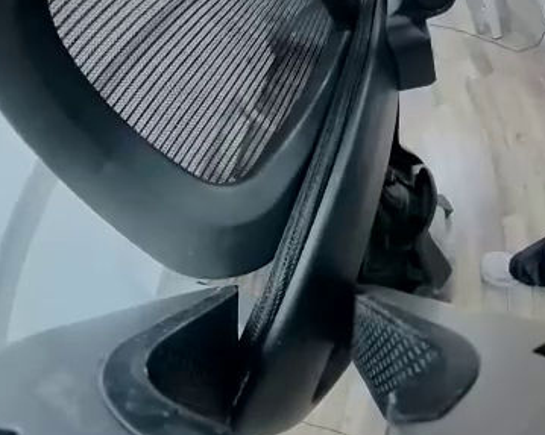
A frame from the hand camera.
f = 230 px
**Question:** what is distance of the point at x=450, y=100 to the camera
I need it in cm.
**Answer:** approx. 90.8 centimetres

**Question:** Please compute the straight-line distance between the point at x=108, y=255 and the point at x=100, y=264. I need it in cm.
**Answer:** approx. 7.9 centimetres

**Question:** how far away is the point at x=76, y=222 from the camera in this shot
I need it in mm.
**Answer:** approx. 1254 millimetres

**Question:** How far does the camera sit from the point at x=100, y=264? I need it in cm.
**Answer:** approx. 136.7 centimetres

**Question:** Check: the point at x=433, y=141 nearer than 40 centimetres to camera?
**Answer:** no

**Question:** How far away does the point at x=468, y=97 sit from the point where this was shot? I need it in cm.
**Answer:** approx. 83.1 centimetres

